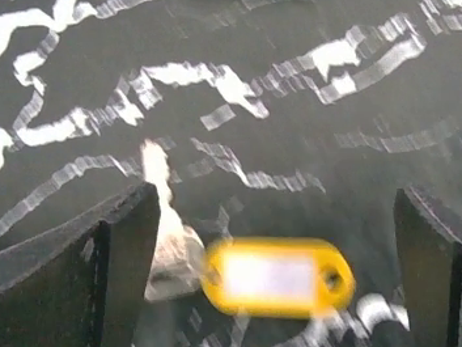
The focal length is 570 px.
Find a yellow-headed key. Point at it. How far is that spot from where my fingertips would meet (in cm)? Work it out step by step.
Where the fingertips would meet: at (273, 195), depth: about 14.9 cm
Yellow-headed key: at (278, 276), depth: about 18.4 cm
Ahead = object depth - fingertip depth = 18.4 - 14.9 = 3.5 cm
Right of the fingertips: about 0.0 cm
Down from the fingertips: about 3.1 cm
Total distance = sqrt(ahead^2 + right^2 + down^2) = sqrt(3.5^2 + 0.0^2 + 3.1^2) = 4.7 cm
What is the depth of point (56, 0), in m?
0.23
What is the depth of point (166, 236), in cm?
19.3
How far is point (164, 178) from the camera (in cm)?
20.2
